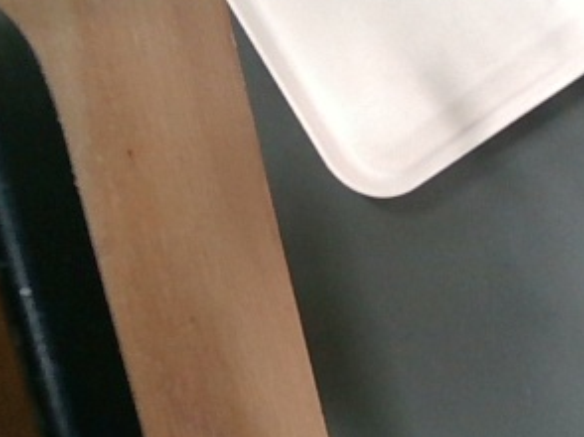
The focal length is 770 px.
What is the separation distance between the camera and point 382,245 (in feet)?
1.254

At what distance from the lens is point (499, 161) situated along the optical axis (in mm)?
340

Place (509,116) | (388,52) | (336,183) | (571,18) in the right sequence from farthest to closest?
(336,183)
(388,52)
(509,116)
(571,18)

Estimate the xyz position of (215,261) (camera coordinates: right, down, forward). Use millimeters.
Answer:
(-17, 10, 183)

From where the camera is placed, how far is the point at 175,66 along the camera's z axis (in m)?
0.181

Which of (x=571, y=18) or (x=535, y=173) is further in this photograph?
(x=535, y=173)

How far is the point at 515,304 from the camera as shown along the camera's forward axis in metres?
0.350

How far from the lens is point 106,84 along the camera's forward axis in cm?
16.4

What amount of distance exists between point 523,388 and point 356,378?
0.092 m

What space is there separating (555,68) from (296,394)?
195mm

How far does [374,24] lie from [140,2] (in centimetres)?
20.2

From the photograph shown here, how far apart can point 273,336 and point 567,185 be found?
185mm

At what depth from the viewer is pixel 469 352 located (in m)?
0.368

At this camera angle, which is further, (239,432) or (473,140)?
(473,140)

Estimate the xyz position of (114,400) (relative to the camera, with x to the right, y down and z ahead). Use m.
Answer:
(-0.025, 0.026, 0.115)

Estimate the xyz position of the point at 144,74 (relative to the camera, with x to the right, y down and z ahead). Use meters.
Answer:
(-0.031, -0.031, 0.173)

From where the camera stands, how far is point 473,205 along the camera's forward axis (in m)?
0.352

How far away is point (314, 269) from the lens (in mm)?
407

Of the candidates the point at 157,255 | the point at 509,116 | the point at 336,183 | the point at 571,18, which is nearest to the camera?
the point at 157,255

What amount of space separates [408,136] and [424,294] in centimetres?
7.9

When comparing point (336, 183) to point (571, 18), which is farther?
point (336, 183)

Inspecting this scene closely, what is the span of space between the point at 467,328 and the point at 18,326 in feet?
0.947

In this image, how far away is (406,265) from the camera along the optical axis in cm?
37.8
